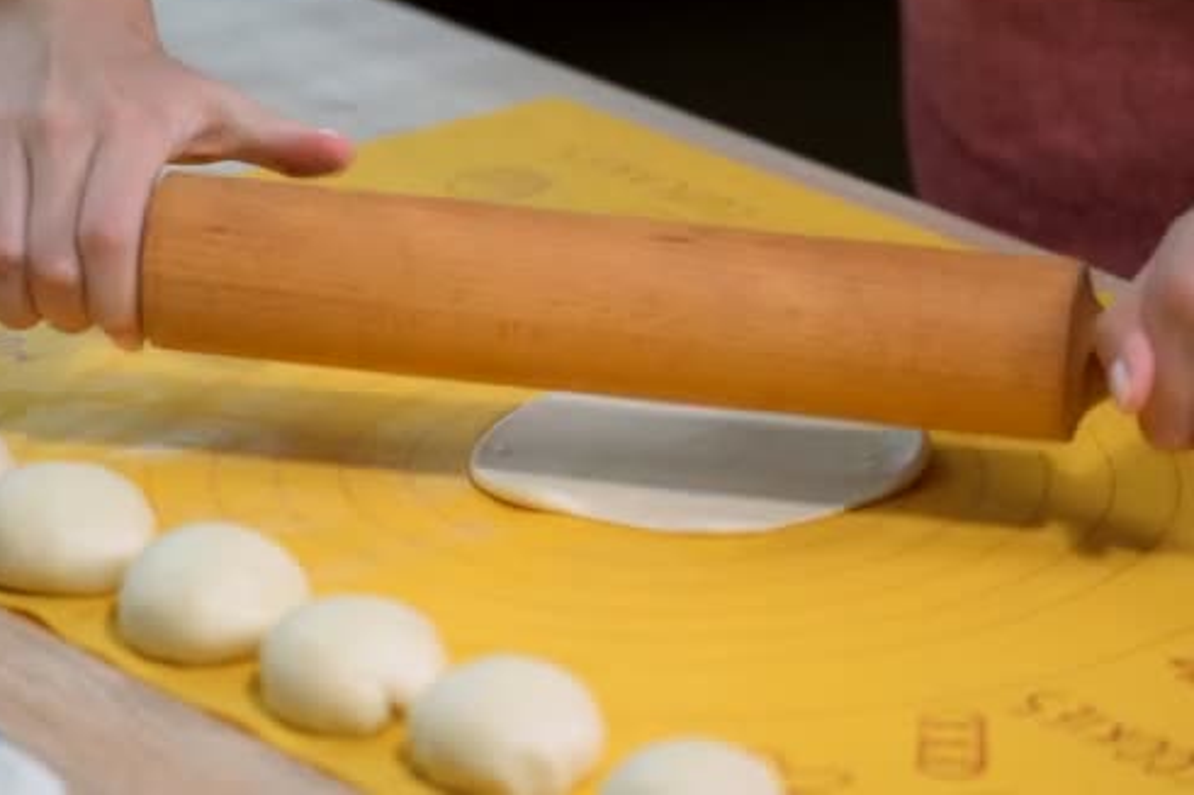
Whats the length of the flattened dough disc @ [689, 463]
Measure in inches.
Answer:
approx. 5.4 in
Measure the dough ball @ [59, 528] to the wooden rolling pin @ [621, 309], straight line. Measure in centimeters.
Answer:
approx. 18.0 cm
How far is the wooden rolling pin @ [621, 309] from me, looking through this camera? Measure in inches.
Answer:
approx. 42.2 in
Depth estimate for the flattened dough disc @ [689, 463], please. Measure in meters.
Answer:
approx. 1.111 m
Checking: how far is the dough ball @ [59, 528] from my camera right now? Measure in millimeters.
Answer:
approx. 1031 mm
